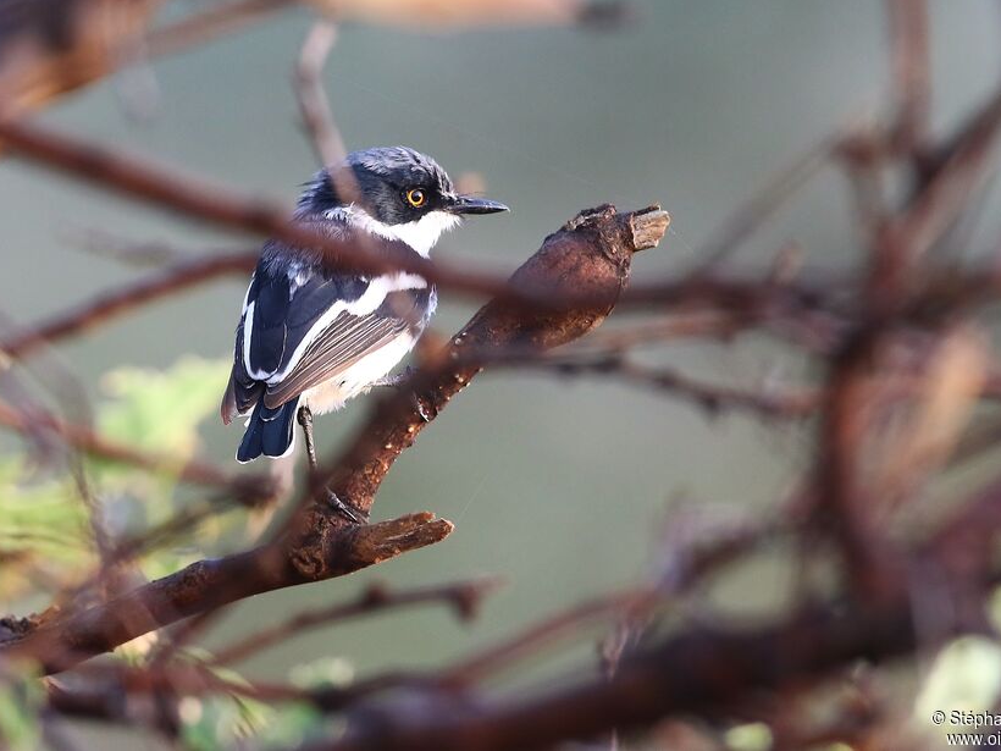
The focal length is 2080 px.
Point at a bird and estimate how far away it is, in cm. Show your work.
Pixel: (338, 309)
Opposite edges: (241, 460), (422, 154)
Size in the image = √((422 - 241)² + (460 - 154)²) = 356 px
Real size ≈ 9.8 cm
Distance = focal length · real size / size in the image = 2080 · 9.8 / 356 = 57.3 cm
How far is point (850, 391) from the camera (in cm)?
25.4
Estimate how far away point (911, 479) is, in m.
0.255
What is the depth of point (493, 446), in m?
0.728
